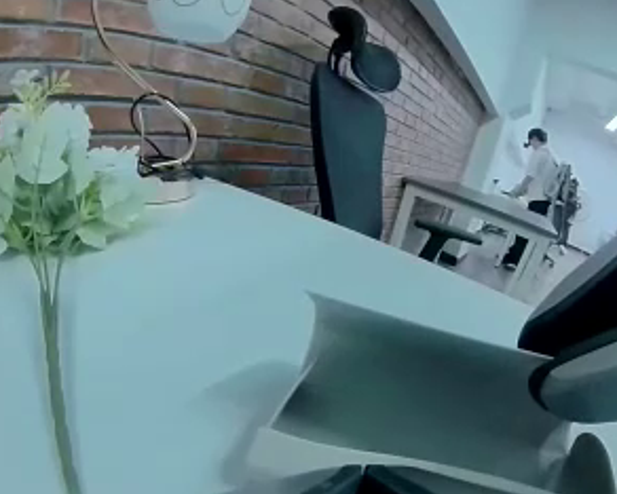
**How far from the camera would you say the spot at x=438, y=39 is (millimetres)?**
1362

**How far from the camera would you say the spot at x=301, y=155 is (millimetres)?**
970

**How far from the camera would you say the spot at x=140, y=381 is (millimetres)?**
139

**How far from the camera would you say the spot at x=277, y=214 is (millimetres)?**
450

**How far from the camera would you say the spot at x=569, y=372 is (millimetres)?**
80

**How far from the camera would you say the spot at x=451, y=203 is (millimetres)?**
1484

